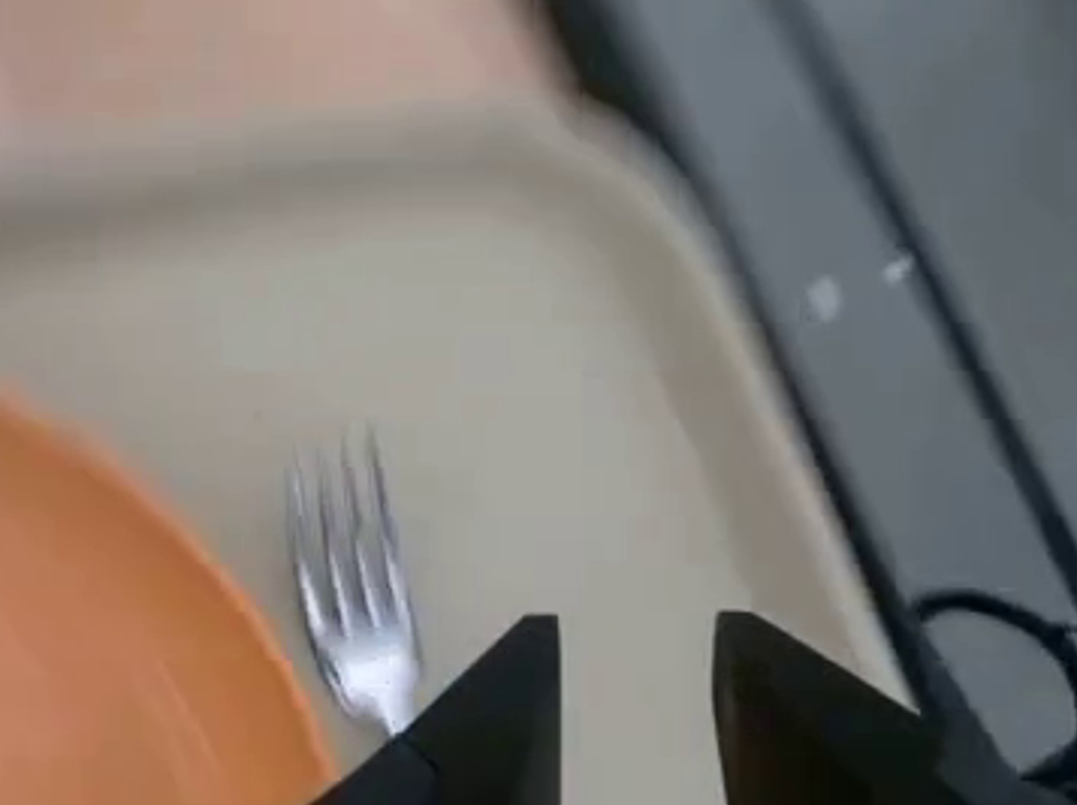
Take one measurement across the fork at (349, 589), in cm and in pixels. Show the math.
Real span ≈ 2.4 cm
Endpoints: (299, 600), (405, 579)
Span in pixels = √((405 - 299)² + (600 - 579)²) = 108 px
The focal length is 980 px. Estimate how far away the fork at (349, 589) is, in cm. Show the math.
Depth = focal length × real span / span in pixels = 980 × 2.4 / 108 = 21.8 cm
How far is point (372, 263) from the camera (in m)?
0.24
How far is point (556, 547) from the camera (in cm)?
24.3
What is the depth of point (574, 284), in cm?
26.4
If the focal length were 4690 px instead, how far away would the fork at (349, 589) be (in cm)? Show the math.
Depth = focal length × real span / span in pixels = 4690 × 2.4 / 108 = 104.2 cm
